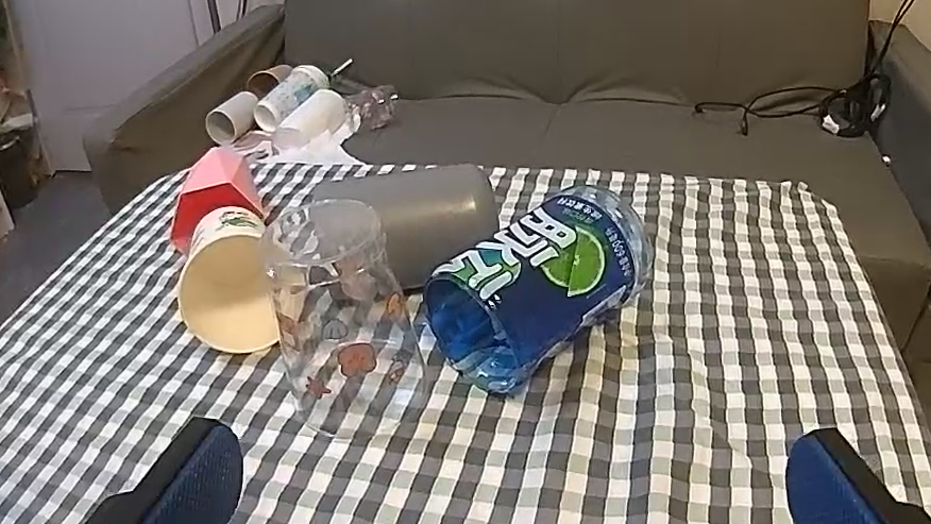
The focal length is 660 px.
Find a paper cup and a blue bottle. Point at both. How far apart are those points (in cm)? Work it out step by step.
Paper cup: pixel (225, 308), depth ≈ 34.4 cm
Blue bottle: pixel (573, 259), depth ≈ 31.3 cm
Gap across the image ≈ 19.4 cm
Depth gap = 34.4 - 31.3 = 3.1 cm
Total distance = √(gap across the image² + depth gap²) = √(19.4² + 3.1²) = 19.6 cm
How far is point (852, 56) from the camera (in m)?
1.062
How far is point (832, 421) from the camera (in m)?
0.287
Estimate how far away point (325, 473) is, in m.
0.278
